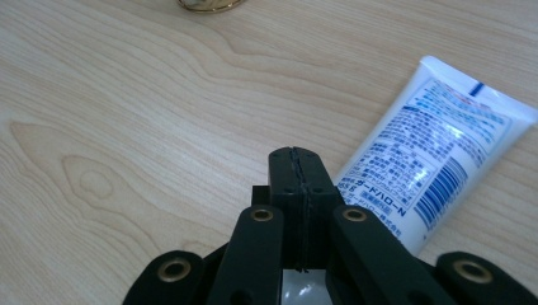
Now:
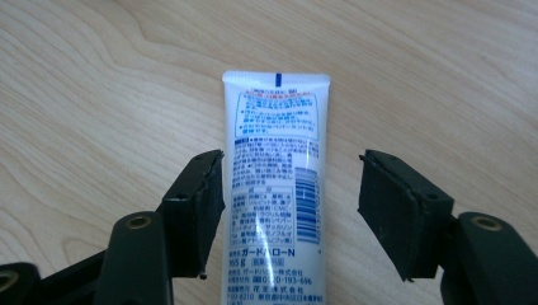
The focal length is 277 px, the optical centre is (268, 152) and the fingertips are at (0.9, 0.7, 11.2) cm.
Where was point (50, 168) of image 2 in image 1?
[161, 174]
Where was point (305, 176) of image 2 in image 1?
[455, 169]
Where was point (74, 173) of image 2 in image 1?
[184, 178]
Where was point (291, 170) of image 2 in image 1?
[444, 156]
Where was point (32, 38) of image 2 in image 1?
[133, 62]
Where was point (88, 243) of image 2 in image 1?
[206, 245]
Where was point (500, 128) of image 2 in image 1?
out of view
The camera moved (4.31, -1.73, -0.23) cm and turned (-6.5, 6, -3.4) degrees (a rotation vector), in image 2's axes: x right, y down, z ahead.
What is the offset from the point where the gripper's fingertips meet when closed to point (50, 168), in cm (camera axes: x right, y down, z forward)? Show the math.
Same point in image 1: (161, 174)
Lens distortion: small
Without the rotation = (161, 174) rotated by (6.5, -6, 3.4) degrees = (126, 135)
Disparity in x = 126 - 50 = 76 px
Pixels from centre = 126 - 268 = -142 px
Depth = (focal length × move right - pixels from centre × move ahead) / disparity = (277 × 4.31 - (-142) × (-0.23)) / 76 = (1193.87 - 32.66) / 76 = 1161.21 / 76 = 15.3 cm
Right of the camera ≈ -12.2 cm
Down from the camera ≈ 0.9 cm
Offset = (right, down, depth) - fingertips = (-12.2, 0.9, 15.3) - (0.9, 0.7, 11.2) = (-13.1, 0.2, 4.1) cm
Would closing now pinch that exact spot? no
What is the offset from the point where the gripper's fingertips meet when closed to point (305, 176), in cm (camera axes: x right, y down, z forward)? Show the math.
Same point in image 1: (455, 169)
Lens distortion: small
Without the rotation = (455, 169) rotated by (6.5, -6, 3.4) degrees = (415, 147)
Disparity in x = 415 - 305 = 110 px
Pixels from centre = 415 - 268 = 147 px
Depth = (focal length × move right - pixels from centre × move ahead) / disparity = (277 × 4.31 - 147 × (-0.23)) / 110 = (1193.87 - (-33.81)) / 110 = 1227.68 / 110 = 11.2 cm
Right of the camera = (x - centre x) × depth / focal length = (305 - 268) × 11.2 / 277 = 1.5 cm
Down from the camera = (y - centre y) × depth / focal length = (176 - 152) × 11.2 / 277 = 1.0 cm
Offset = (right, down, depth) - fingertips = (1.5, 1.0, 11.2) - (0.9, 0.7, 11.2) = (0.6, 0.3, 0.0) cm
Would closing now pinch that exact spot? yes
